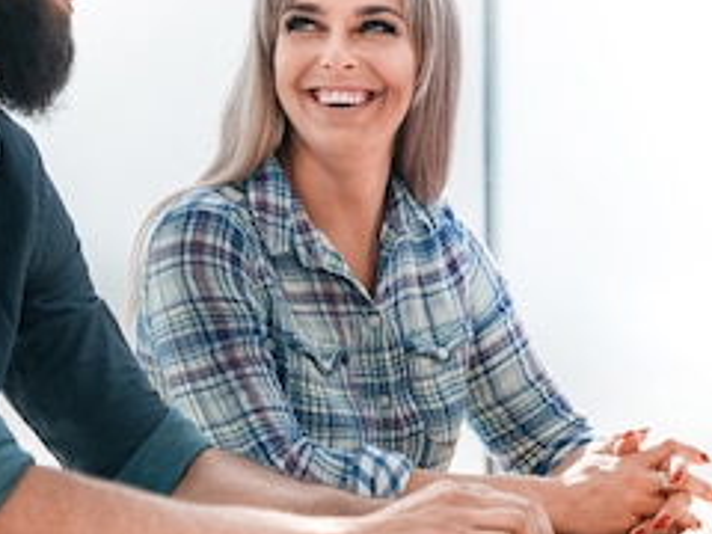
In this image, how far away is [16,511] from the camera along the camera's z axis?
1730 millimetres

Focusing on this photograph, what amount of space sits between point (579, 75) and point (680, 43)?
7.1 inches

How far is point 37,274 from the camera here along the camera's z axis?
2.21 m

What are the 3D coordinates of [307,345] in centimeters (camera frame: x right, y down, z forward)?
(-5, 9, 275)

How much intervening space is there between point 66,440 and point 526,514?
579 mm

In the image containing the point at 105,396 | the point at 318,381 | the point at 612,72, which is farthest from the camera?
the point at 612,72

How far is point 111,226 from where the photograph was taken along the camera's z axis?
4262mm

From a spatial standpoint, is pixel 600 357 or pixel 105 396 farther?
pixel 600 357

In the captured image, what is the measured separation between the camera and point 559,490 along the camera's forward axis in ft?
7.68

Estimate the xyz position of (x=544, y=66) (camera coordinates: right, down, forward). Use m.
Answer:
(0.31, -0.33, 4.00)

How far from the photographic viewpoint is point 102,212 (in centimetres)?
427

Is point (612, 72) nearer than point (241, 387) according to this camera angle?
No

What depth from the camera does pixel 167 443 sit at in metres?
2.22

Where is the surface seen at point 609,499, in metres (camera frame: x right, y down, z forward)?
(0.24, 0.22, 2.30)

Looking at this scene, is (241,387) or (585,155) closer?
(241,387)

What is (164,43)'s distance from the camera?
4.23 meters

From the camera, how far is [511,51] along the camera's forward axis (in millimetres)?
4027

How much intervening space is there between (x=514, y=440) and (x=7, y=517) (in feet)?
4.25

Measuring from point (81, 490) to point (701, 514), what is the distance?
3.06 feet

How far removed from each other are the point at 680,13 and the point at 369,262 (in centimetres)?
118

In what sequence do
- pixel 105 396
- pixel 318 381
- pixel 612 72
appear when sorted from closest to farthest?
pixel 105 396, pixel 318 381, pixel 612 72

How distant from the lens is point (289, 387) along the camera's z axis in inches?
108

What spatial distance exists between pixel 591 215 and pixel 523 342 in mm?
1041
